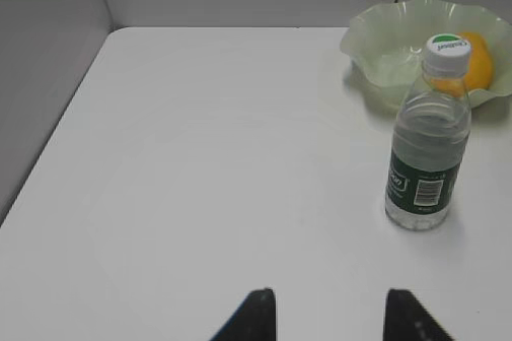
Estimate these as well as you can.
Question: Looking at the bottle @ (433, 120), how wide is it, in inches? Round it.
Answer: 2 in

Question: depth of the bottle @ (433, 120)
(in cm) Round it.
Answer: 37 cm

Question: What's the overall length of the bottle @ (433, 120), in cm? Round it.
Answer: 17 cm

